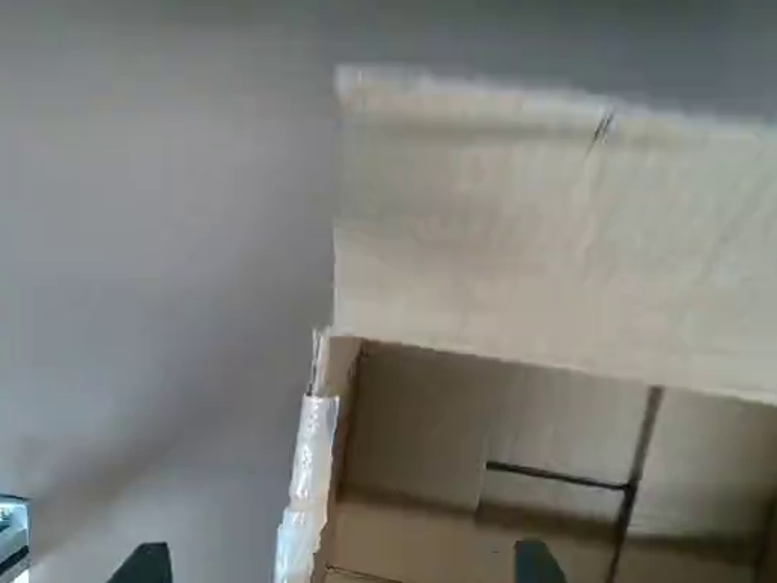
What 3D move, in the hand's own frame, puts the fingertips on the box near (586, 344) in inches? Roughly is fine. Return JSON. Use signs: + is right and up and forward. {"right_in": 3, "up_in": 2, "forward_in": 3}
